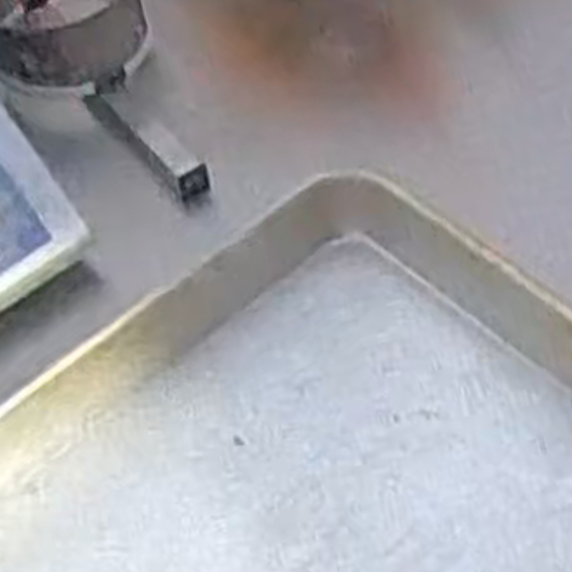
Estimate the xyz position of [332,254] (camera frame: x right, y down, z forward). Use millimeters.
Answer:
(27, -18, 709)

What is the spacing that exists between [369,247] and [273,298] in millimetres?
62

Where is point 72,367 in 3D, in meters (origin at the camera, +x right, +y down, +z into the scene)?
(-0.108, 0.041, 0.655)

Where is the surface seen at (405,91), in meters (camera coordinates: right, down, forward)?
(0.081, -0.131, 0.833)

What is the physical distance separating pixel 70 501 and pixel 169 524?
2.01 inches

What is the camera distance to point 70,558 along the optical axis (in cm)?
62.3

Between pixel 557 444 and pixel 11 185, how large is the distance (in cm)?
32.8

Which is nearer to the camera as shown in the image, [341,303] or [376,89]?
[341,303]

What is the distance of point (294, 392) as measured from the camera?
26.09 inches

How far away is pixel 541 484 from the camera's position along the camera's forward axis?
627 mm

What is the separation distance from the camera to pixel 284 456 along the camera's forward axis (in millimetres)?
645

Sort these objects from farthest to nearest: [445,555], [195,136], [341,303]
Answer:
[195,136], [341,303], [445,555]

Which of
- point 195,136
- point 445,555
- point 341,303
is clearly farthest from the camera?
point 195,136

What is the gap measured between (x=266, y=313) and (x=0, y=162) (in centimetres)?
17.0

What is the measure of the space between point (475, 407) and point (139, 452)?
17.4cm

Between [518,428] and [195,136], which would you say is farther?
[195,136]

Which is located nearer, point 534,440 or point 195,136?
point 534,440

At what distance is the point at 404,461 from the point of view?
0.639 m

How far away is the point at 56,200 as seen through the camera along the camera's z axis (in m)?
0.713

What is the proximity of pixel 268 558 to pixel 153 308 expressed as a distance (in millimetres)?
145

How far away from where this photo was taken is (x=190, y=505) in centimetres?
63.4

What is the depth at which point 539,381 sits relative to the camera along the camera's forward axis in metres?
0.661

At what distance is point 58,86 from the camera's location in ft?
2.639
